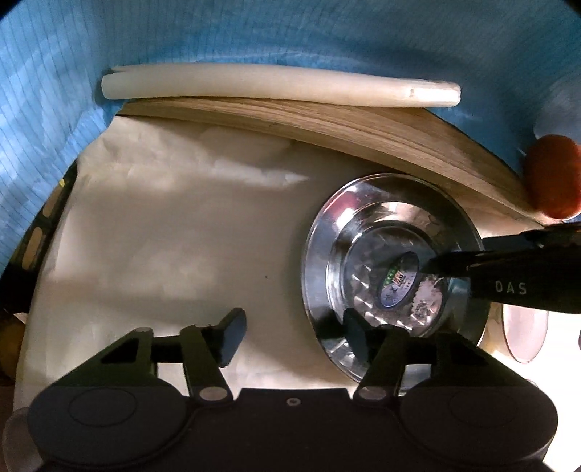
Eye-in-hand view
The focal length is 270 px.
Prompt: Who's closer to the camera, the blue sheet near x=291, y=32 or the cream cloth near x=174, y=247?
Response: When the blue sheet near x=291, y=32 and the cream cloth near x=174, y=247 are compared by distance to the camera, the closer is the blue sheet.

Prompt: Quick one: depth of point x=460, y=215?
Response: Point x=460, y=215 sits 7.2 inches from the camera.

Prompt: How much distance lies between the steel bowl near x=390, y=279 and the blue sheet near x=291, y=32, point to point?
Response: The direct distance between the steel bowl near x=390, y=279 and the blue sheet near x=291, y=32 works out to 7.4 inches.

